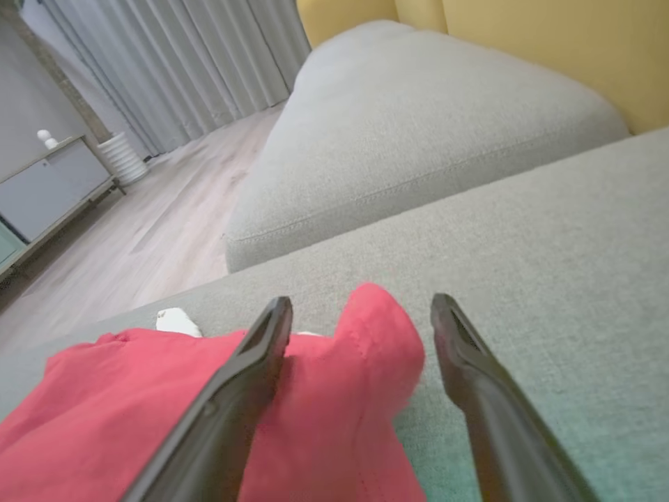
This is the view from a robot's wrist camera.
How far off is the surface at (389,35) from whoever took this picture? Give it in cm.
Answer:
Maybe 135 centimetres.
Which of the surface at (458,224) and the surface at (368,22) is at the greater distance from the camera?
Answer:
Farther: the surface at (368,22)
Say the depth of the surface at (198,131). Give it in cm.
Answer:
356 centimetres or so.
